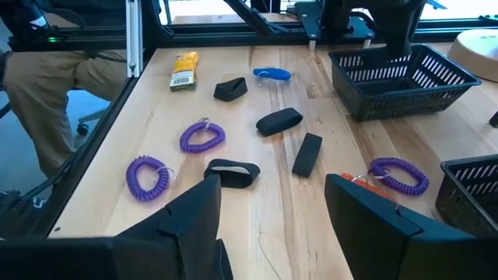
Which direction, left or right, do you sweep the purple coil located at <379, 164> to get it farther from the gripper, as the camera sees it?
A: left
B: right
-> B
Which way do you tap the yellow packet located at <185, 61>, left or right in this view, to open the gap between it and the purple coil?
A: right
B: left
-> B
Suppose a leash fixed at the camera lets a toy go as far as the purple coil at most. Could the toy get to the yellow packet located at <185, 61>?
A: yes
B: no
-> B
